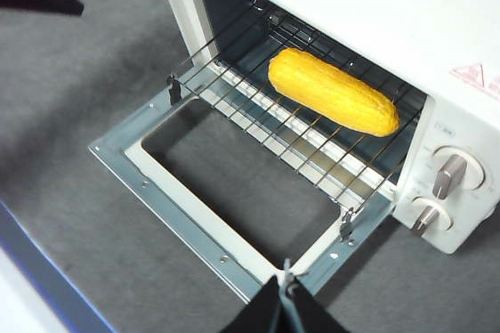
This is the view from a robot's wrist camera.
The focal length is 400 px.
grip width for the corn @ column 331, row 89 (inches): 1.6
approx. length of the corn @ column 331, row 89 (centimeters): 13.3
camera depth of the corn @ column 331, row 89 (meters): 0.356
